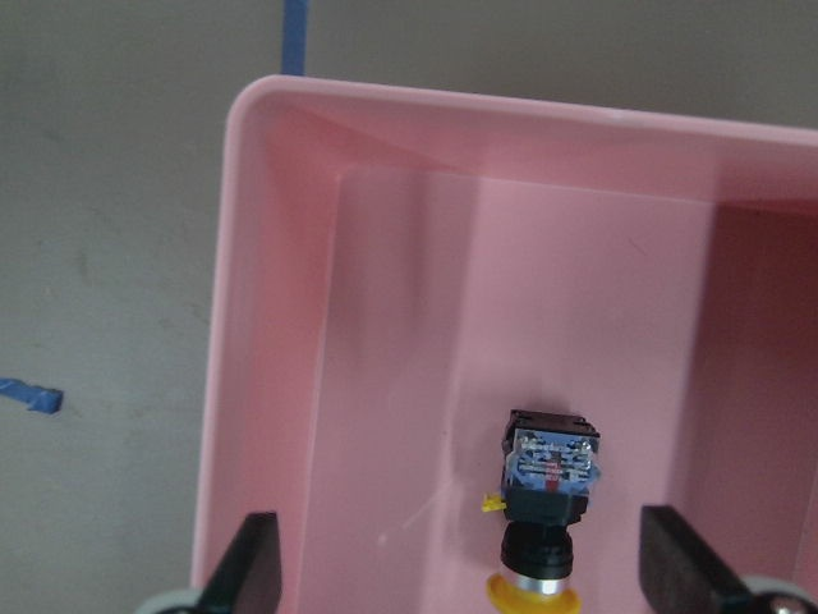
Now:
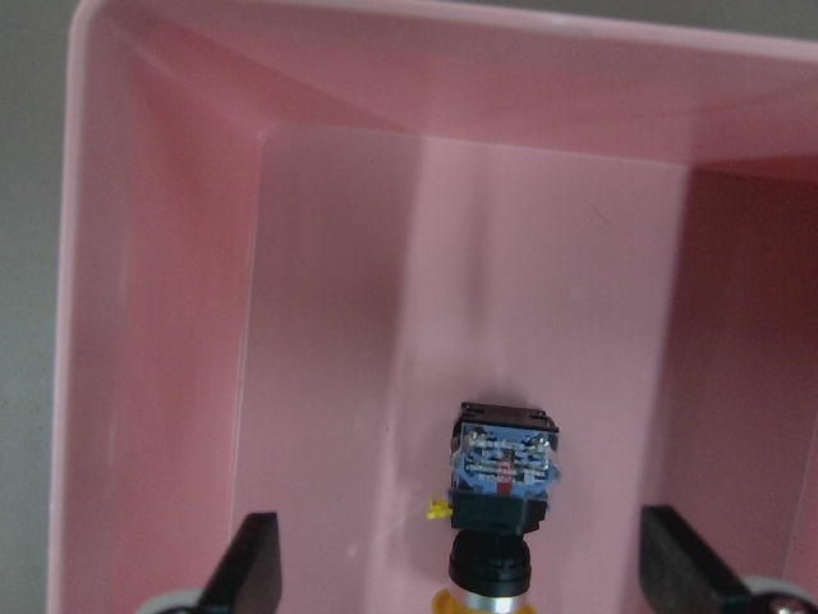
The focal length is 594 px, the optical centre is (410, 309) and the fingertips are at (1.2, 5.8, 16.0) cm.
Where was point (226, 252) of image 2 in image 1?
[311, 277]
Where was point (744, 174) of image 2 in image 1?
[764, 210]
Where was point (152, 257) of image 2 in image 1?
[267, 288]
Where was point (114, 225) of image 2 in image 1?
[247, 266]
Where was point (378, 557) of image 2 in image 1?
[435, 545]
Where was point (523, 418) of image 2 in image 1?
[567, 425]
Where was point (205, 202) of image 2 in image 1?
[299, 237]
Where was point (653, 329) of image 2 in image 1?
[681, 347]
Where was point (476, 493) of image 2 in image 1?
[527, 489]
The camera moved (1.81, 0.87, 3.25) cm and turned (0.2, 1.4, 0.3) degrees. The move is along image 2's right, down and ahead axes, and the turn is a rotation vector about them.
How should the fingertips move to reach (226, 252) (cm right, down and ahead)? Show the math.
In image 1: (311, 277)
Lens distortion: small
Without the rotation = (311, 277) rotated by (-0.2, -1.4, -0.3) degrees = (296, 280)
Disparity in x = 296 - 226 = 70 px
Pixels from centre = 296 - 410 = -114 px
Depth = (focal length * move right - pixels from centre * move ahead) / disparity = (594 * 1.81 - (-114) * 3.25) / 70 = (1075.14 - (-370.5)) / 70 = 1445.64 / 70 = 20.7 cm
Right of the camera = (x - centre x) * depth / focal length = (226 - 410) * 20.7 / 594 = -6.4 cm
Down from the camera = (y - centre y) * depth / focal length = (252 - 309) * 20.7 / 594 = -2.0 cm
From the fingertips = (right, down, depth) - fingertips = (-6.4, -2.0, 20.7) - (1.2, 5.8, 16.0) = (-7.6, -7.8, 4.7) cm
Between the fingers? no
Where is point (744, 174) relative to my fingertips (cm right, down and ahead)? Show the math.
In image 1: (764, 210)
Lens distortion: small
Without the rotation = (764, 210) rotated by (-0.2, -1.4, -0.3) degrees = (744, 212)
Disparity in y = 212 - 174 = 38 px
Pixels from centre = 212 - 309 = -97 px
Depth = (focal length * move down - pixels from centre * move ahead) / disparity = (594 * 0.87 - (-97) * 3.25) / 38 = (516.78 - (-315.25)) / 38 = 832.03 / 38 = 21.9 cm
Right of the camera = (x - centre x) * depth / focal length = (744 - 410) * 21.9 / 594 = 12.3 cm
Down from the camera = (y - centre y) * depth / focal length = (174 - 309) * 21.9 / 594 = -5.0 cm
From the fingertips = (right, down, depth) - fingertips = (12.3, -5.0, 21.9) - (1.2, 5.8, 16.0) = (11.1, -10.8, 5.9) cm
Between the fingers? no
